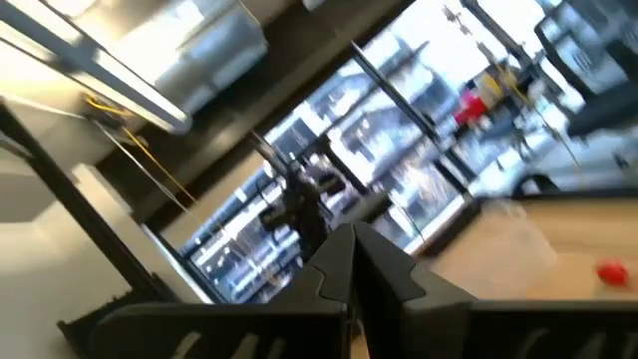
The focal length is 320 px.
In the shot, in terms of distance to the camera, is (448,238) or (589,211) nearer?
(589,211)

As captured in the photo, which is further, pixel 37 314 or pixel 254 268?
pixel 254 268

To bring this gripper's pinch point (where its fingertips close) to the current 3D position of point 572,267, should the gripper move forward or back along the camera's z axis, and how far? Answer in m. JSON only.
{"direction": "forward", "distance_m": 0.307}

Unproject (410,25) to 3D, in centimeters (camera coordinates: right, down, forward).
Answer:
(96.0, -172.8, 359.5)

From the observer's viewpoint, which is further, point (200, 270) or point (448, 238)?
point (200, 270)

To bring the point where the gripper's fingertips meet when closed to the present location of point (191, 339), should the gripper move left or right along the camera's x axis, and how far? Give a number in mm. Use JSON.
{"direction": "left", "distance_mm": 25}

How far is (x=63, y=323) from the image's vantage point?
8.434 feet

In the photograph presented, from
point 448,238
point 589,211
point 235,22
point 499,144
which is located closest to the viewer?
point 589,211

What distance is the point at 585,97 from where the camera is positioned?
83.34 inches

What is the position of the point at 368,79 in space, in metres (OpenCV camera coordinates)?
(0.493, -1.125, 3.602)

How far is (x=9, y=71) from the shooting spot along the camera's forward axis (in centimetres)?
211.6

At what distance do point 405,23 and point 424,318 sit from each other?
4.062 metres

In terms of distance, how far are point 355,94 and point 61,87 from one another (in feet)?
8.658

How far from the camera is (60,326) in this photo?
2552 millimetres

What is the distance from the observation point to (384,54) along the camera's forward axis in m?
3.583

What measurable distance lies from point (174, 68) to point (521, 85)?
2942 mm

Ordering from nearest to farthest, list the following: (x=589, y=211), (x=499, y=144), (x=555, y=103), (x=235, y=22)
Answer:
(x=589, y=211) < (x=555, y=103) < (x=235, y=22) < (x=499, y=144)

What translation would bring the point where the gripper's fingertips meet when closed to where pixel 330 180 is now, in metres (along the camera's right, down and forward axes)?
(0.003, -0.018, 0.584)

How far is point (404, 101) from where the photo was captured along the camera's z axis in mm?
3561

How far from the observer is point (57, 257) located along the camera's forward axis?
9.851 feet

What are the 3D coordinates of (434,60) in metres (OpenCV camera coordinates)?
(1.223, -1.336, 3.590)

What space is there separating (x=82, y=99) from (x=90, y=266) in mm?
1612

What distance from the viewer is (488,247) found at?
620 mm

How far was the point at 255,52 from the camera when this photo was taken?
3.238 meters

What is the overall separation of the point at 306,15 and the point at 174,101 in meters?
1.692

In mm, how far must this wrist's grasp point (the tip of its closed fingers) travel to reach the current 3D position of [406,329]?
53

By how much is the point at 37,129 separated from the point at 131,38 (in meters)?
1.153
